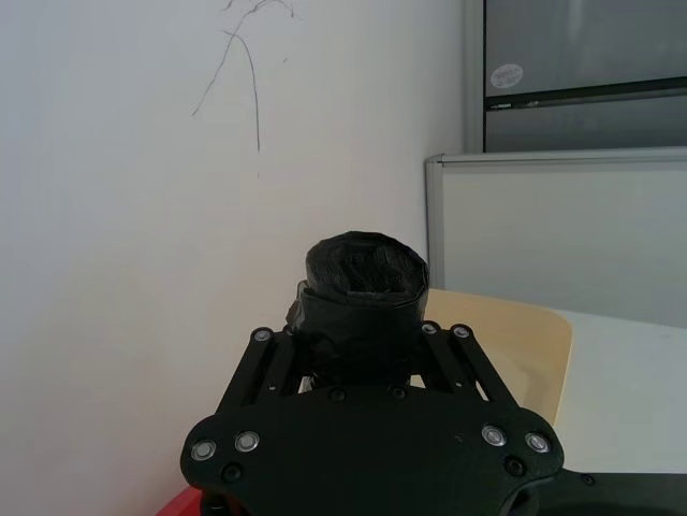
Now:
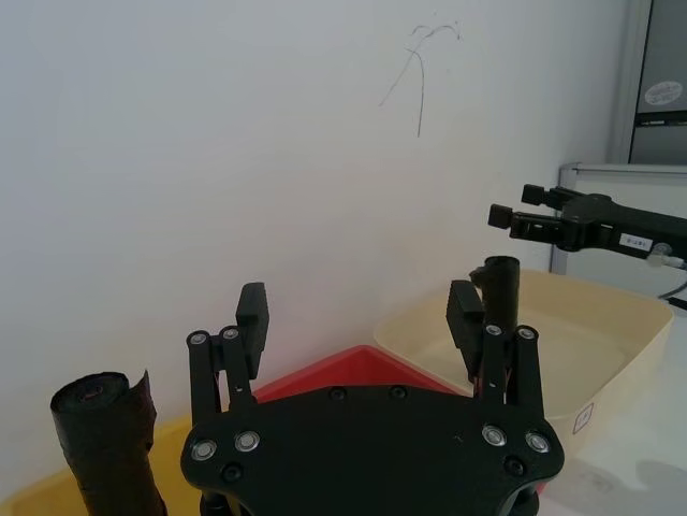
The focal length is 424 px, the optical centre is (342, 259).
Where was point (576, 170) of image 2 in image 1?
[442, 163]
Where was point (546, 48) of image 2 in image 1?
[395, 30]
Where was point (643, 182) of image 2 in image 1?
[509, 172]
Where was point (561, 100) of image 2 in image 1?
[417, 88]
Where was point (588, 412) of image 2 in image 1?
hidden
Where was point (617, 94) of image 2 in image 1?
[465, 78]
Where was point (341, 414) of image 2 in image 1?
on the gripper
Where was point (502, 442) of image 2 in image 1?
on the gripper
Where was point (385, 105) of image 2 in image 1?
[202, 112]
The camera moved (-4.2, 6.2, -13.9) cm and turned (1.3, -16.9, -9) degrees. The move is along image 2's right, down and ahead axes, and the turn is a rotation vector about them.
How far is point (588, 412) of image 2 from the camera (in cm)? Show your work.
Match in image 1: hidden, so can't triangulate
Estimated depth: about 38.7 cm
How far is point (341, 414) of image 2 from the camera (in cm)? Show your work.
Match in image 1: it moves with the camera, so can't triangulate
Estimated depth: about 11.8 cm
